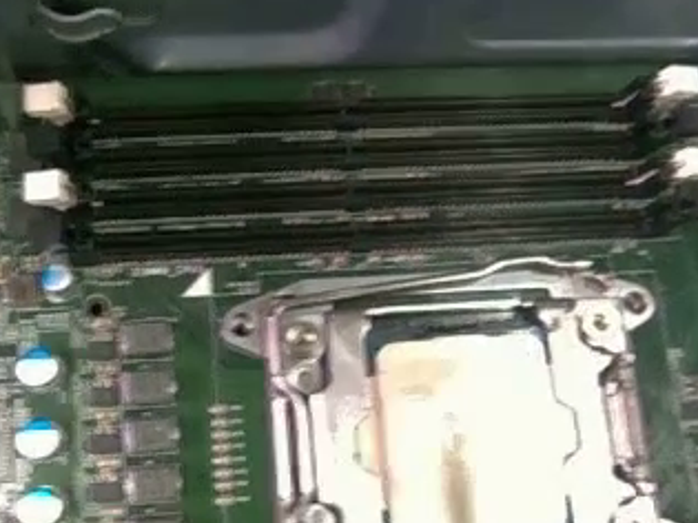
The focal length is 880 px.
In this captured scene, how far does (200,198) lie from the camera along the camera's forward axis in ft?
0.672

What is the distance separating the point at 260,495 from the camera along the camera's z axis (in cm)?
19.2

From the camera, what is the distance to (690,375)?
21.8 centimetres

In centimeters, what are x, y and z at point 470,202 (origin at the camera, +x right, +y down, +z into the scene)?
(2.9, -1.4, 21.7)

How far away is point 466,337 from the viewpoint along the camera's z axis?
0.664 ft

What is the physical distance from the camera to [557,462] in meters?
0.199

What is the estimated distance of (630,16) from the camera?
0.218 meters

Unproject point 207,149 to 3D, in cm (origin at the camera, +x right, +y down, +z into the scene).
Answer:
(-3.4, -2.7, 20.7)

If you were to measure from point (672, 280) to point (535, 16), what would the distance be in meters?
0.073

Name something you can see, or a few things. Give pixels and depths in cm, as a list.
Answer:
- metal CPU socket (464, 426): 19.7 cm

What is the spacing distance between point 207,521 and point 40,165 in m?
0.087

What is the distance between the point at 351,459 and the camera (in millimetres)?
192

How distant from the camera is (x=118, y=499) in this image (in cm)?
18.5

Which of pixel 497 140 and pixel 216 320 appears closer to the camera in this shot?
pixel 216 320

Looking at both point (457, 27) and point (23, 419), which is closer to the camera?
point (23, 419)

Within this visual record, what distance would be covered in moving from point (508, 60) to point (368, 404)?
0.316 feet

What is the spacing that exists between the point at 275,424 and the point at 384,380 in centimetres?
2.6
